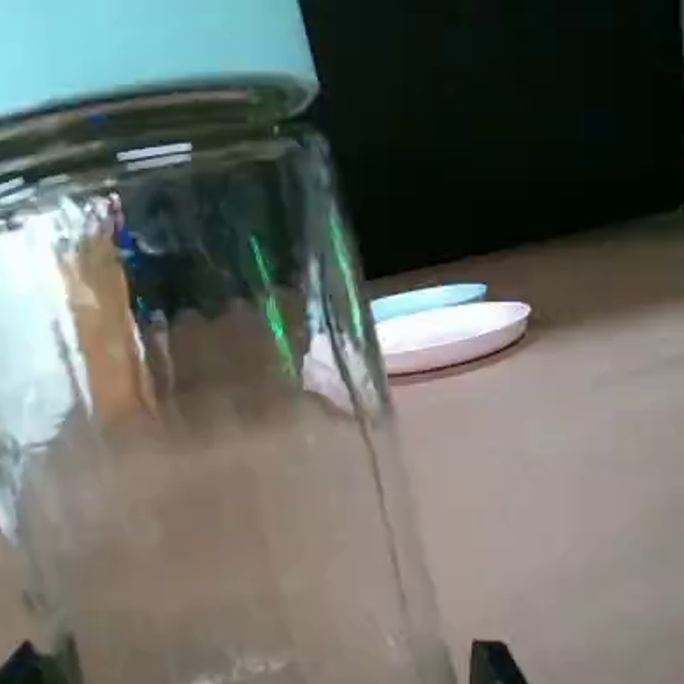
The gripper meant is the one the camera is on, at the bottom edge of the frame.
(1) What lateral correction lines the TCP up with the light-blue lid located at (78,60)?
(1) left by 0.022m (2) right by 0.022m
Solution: (1)
